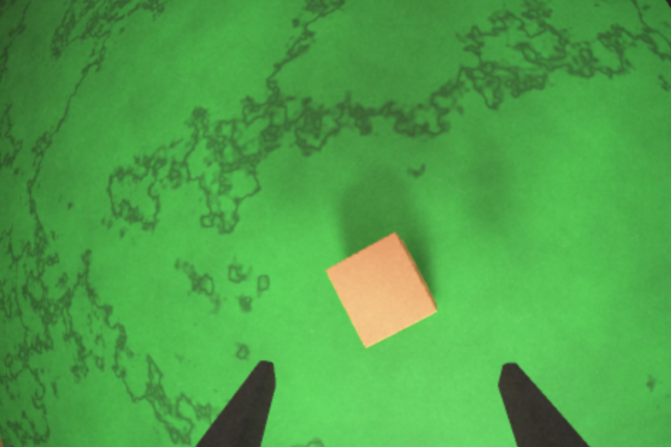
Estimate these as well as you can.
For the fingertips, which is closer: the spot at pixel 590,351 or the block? the block
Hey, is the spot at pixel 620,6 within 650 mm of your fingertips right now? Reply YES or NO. YES
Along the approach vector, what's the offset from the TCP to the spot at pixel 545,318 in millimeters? Roughly 74 mm.
